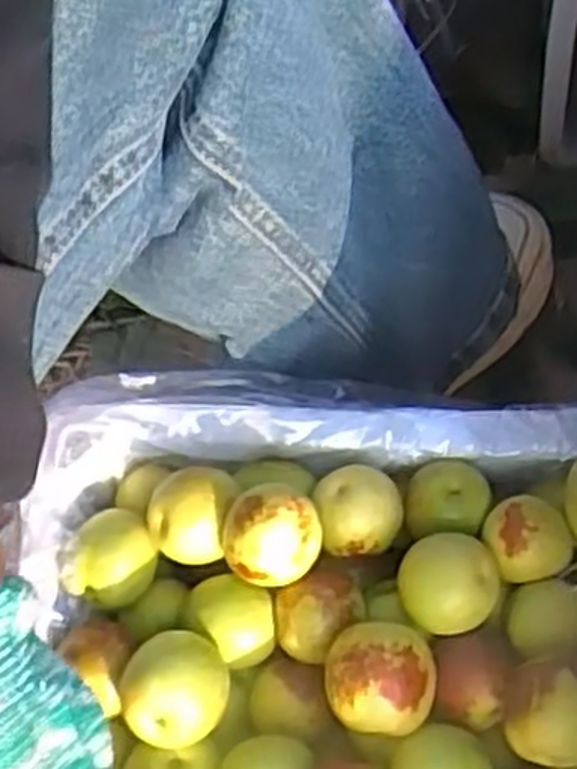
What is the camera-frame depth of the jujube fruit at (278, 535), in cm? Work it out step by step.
Edges: (271, 483), (271, 588)
Real size across the view: about 4.2 cm
Size in pixels = 588 - 483 = 105 px
Focal length: about 1010 px
Distance = focal length * real size / size in pixels = 1010 * 4.2 / 105 = 40.4 cm
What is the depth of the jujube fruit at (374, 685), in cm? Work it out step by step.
Edges: (380, 621), (380, 734)
Real size across the view: about 4.3 cm
Size in pixels = 734 - 621 = 113 px
Distance = focal length * real size / size in pixels = 1010 * 4.3 / 113 = 38.4 cm
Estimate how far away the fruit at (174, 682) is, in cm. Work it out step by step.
Edges: (174, 629), (174, 750)
Real size across the view: about 4.6 cm
Size in pixels = 750 - 629 = 121 px
Distance = focal length * real size / size in pixels = 1010 * 4.6 / 121 = 38.4 cm
